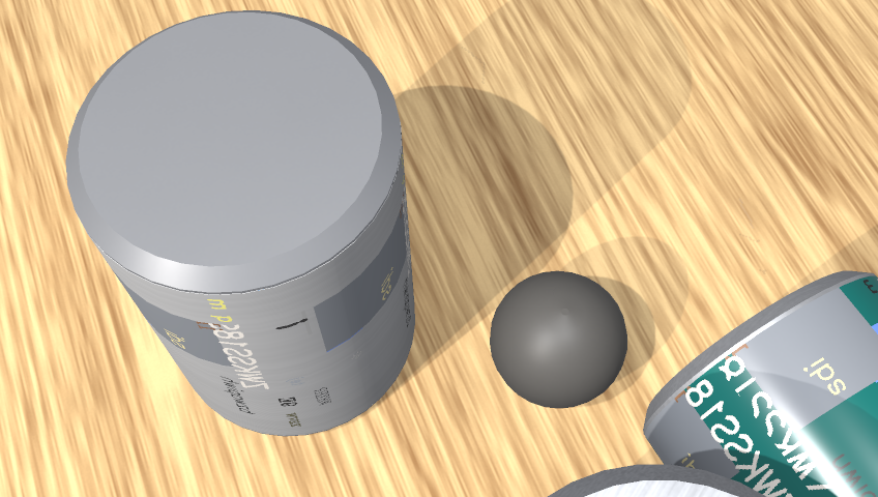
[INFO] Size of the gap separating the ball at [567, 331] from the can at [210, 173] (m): 0.02 metres
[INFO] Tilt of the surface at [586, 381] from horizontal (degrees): 63°
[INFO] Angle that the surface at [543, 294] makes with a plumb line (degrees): 66°
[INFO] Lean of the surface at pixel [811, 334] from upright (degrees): 86°
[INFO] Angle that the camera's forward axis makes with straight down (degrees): 27°
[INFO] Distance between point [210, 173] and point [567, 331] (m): 0.11 metres
